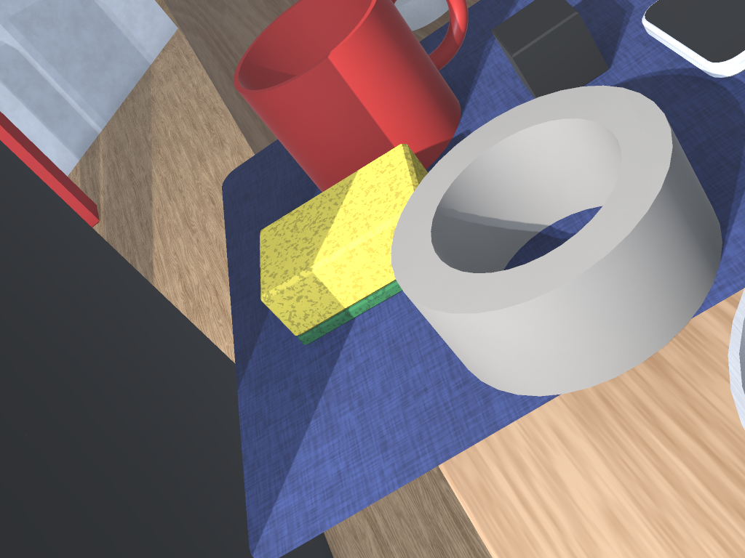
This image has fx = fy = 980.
the sponge near x=338, y=248 depth (from camera)	0.422 metres
deeper object, the surface at x=44, y=70 vs the cube near x=550, y=47	the surface at x=44, y=70
camera proximity the surface at x=188, y=96 vs the surface at x=596, y=263	the surface at x=596, y=263
which farther the surface at x=367, y=382 or the surface at x=433, y=147	the surface at x=433, y=147
the surface at x=161, y=195 or the surface at x=316, y=54 in front	the surface at x=316, y=54
